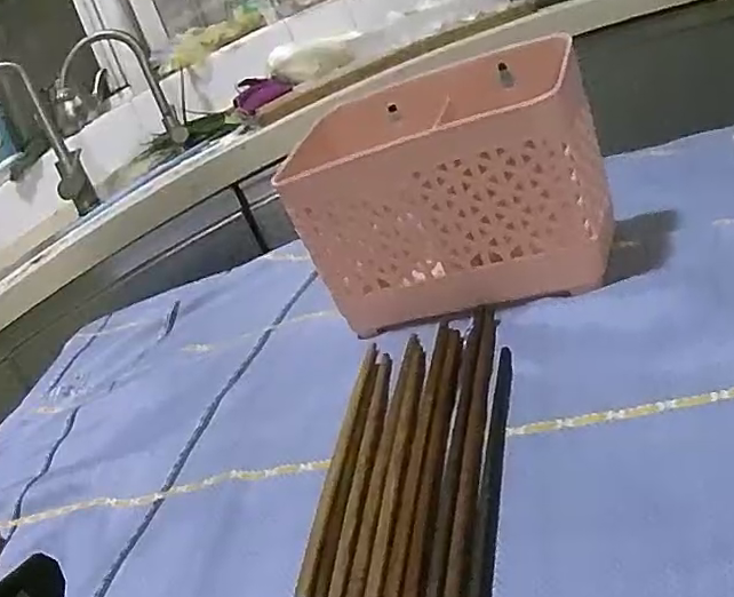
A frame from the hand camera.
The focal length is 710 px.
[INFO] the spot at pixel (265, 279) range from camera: 58.9 centimeters
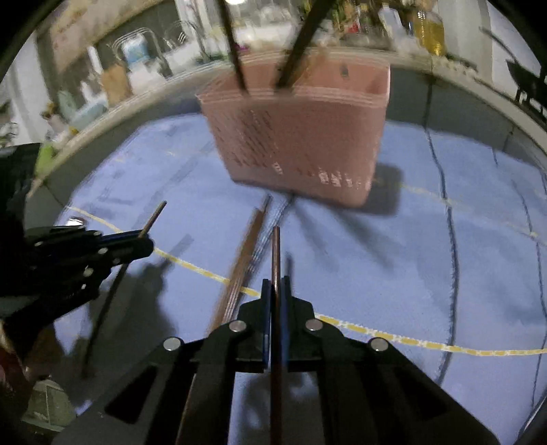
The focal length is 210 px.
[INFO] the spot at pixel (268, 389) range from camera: 11.1 centimeters
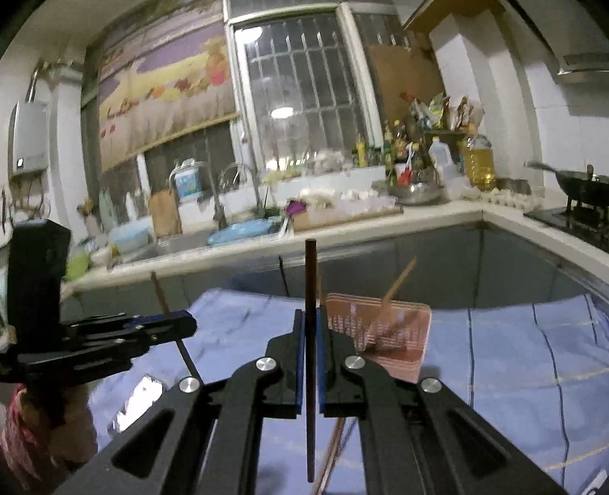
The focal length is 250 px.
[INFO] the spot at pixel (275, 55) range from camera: 119.9 centimeters
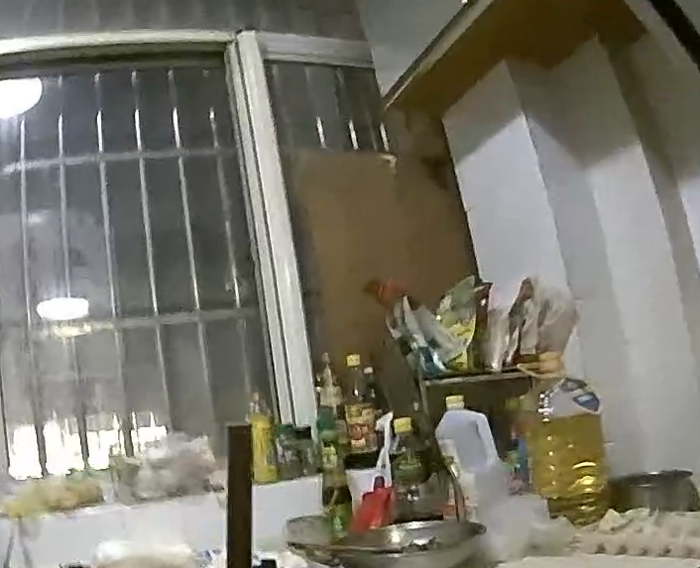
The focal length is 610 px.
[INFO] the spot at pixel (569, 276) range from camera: 121.7 centimeters
